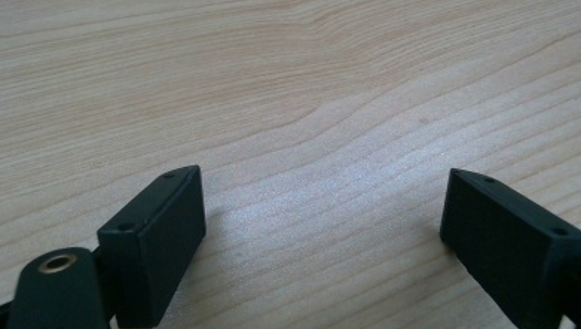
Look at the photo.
[request] Pixel <546, 33> — depth? Use mm.
[reply] 153 millimeters
[request] Can you tell how far pixel <532, 37> is from the camera? Use mm.
[reply] 152 millimeters
[request] What's the camera depth reading for pixel <159, 137>? Use mm.
[reply] 128 millimeters
